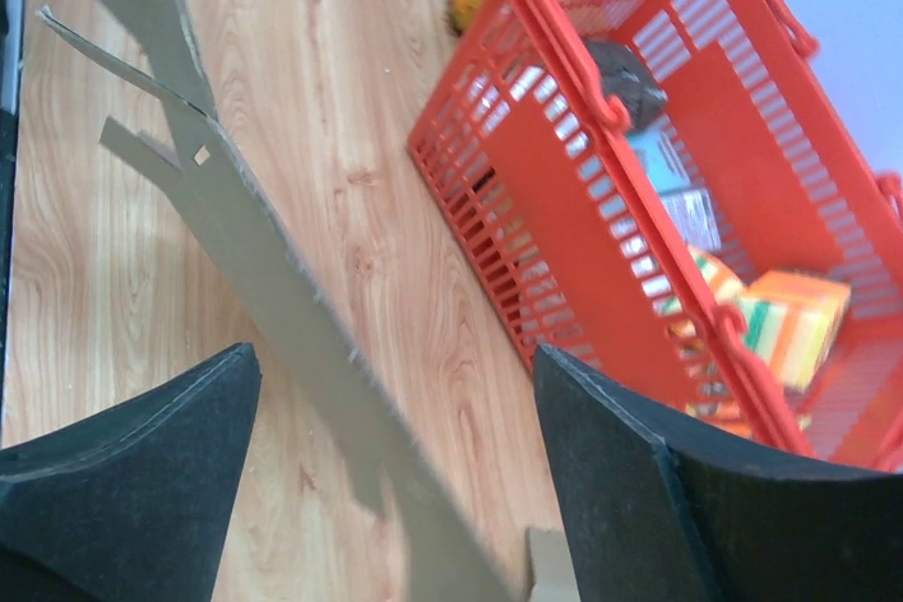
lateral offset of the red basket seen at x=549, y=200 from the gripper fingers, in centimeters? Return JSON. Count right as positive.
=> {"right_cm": 12.2}
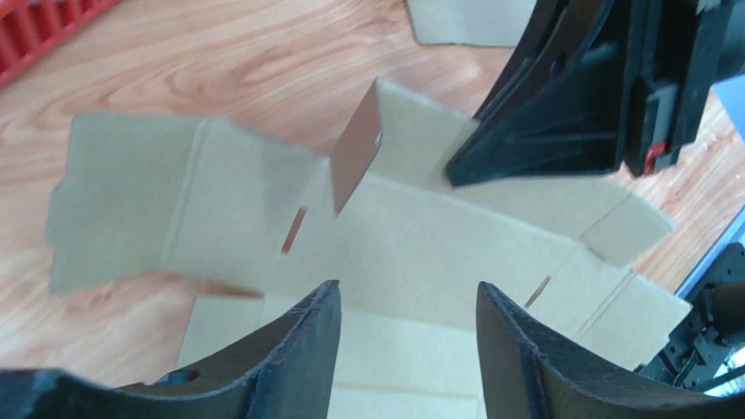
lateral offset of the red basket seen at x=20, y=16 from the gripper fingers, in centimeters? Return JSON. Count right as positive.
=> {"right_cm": -18.8}
